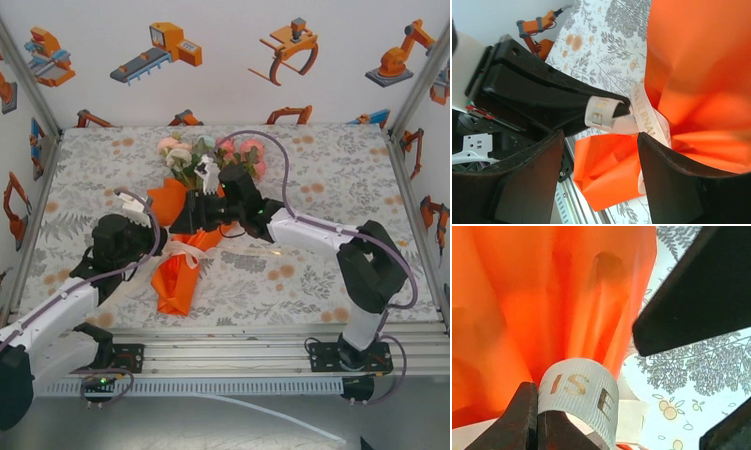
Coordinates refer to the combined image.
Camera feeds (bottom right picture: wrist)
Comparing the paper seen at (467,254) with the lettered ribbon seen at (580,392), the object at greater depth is the paper.
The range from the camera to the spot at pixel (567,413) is 11.6 cm.
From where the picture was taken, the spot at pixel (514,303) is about 24.6 cm away.
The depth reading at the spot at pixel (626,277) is 24.2 cm.
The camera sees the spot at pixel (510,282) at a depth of 24.8 cm.
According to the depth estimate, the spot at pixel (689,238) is 37.8 cm from the camera.
